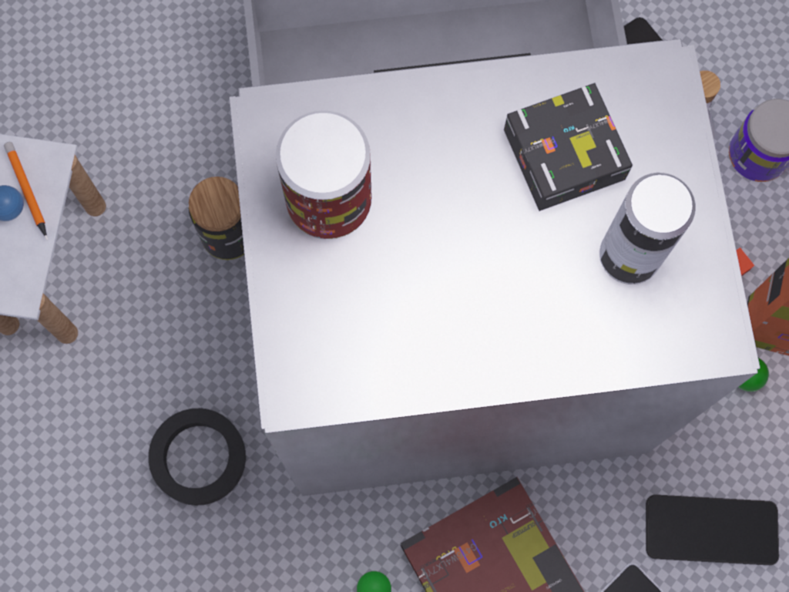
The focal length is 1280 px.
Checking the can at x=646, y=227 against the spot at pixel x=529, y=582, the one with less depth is the can at x=646, y=227.
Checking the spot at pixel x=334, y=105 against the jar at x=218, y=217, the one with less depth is the spot at pixel x=334, y=105.
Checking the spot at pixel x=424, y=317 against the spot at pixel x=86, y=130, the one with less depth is the spot at pixel x=424, y=317.
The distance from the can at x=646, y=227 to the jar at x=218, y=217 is 0.64 meters.
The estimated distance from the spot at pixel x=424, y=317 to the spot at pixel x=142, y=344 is 0.57 meters.
